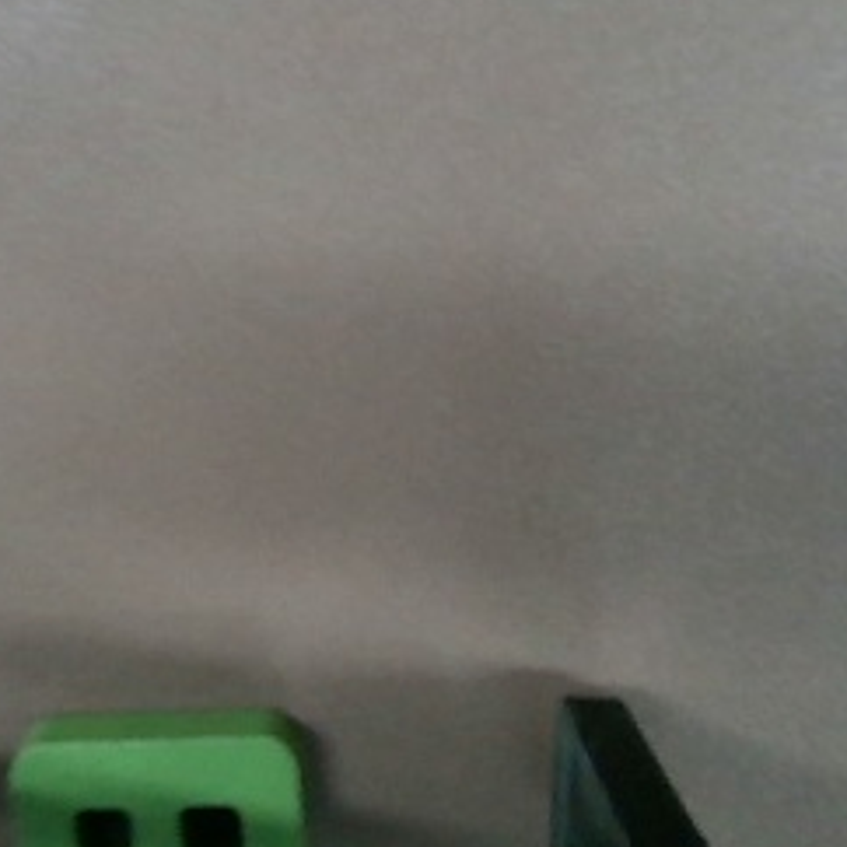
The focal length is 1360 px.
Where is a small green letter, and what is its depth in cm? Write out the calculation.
Position in the image: (166, 817)
Endpoints: (15, 833), (302, 833)
Size in pixels = 302 − 15 = 287 px
True size ≈ 3.1 cm
Distance from the camera = focal length × true size ÷ size in pixels = 1360 × 3.1 ÷ 287 = 14.7 cm
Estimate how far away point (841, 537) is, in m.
0.146
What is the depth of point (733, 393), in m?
0.146
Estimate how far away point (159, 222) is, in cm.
14.9
